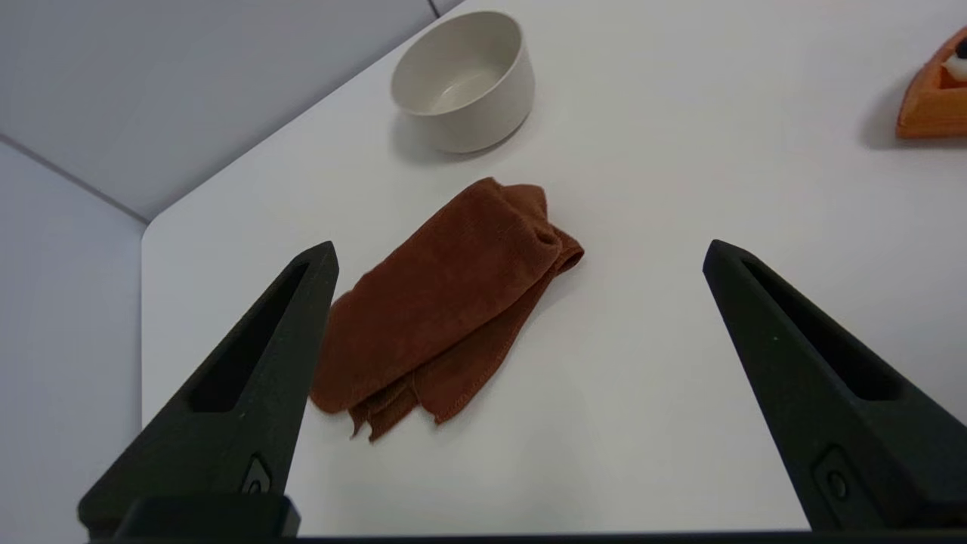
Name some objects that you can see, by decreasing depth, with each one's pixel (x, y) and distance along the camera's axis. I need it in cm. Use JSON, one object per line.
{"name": "white bowl", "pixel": [468, 83], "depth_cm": 42.8}
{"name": "brown cloth", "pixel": [430, 324], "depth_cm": 29.4}
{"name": "orange wooden object", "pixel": [934, 105], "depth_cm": 25.2}

